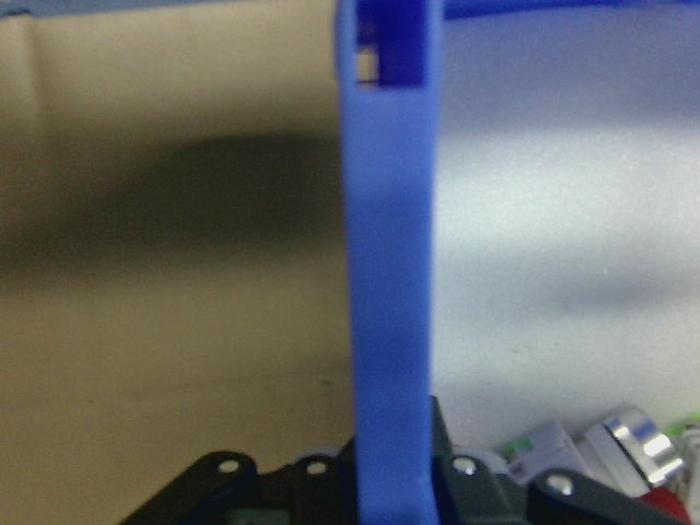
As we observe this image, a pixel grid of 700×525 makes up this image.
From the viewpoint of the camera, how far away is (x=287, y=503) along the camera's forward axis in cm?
10.0

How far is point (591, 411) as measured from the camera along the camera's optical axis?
0.205m

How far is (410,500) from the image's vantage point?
0.098 meters

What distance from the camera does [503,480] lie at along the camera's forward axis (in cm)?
11.2

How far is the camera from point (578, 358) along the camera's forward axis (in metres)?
0.200

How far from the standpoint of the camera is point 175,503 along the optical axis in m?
0.099

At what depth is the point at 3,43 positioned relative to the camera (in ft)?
0.724

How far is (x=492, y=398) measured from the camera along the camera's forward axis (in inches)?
8.05

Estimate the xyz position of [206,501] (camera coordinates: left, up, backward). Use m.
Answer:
(0.029, -0.047, -0.100)

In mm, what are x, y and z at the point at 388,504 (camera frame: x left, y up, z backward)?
(-7, -47, -97)

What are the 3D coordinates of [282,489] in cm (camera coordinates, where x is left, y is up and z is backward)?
(1.5, -4.7, -10.5)

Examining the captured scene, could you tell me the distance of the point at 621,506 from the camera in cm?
9.9
